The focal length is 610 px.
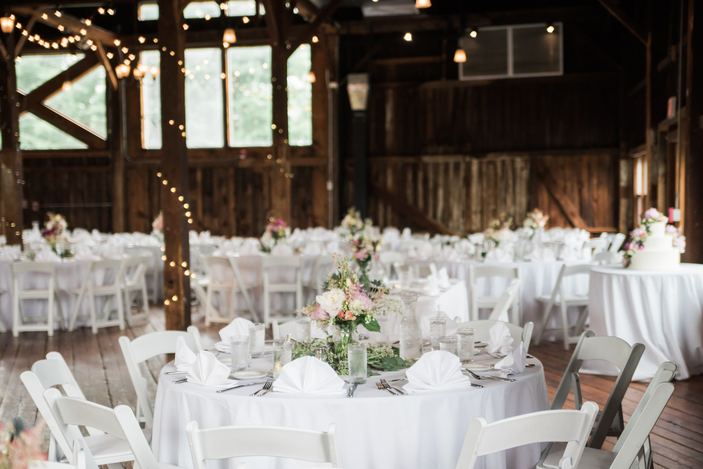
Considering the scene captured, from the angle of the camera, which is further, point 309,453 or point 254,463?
point 254,463

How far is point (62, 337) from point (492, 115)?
948 cm

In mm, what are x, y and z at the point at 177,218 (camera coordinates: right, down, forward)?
(-1743, -159, 6074)

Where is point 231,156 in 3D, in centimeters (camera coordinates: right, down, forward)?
(-275, -179, 1391)

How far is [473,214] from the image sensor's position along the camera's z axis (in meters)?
13.2

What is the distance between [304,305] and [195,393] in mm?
5398

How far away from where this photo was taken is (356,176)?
13172 millimetres

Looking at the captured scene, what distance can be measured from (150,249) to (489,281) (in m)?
5.14

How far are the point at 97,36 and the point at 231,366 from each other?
1229 centimetres

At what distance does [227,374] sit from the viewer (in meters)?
2.54

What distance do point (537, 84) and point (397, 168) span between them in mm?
3403

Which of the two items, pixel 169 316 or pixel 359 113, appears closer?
pixel 169 316

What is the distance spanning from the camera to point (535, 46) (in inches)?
495

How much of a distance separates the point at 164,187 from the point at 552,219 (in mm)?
9054

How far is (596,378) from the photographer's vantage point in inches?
202

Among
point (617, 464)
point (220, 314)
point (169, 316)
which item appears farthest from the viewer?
point (220, 314)

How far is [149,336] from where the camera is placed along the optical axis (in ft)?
10.4

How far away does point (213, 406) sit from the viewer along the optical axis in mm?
2410

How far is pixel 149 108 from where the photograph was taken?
46.8ft

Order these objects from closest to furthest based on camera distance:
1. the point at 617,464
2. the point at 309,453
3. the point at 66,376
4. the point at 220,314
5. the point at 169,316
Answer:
the point at 309,453 → the point at 617,464 → the point at 66,376 → the point at 169,316 → the point at 220,314

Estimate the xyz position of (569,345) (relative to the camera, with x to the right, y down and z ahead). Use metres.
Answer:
(2.25, 1.15, 6.30)

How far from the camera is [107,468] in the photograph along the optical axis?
3.21 m
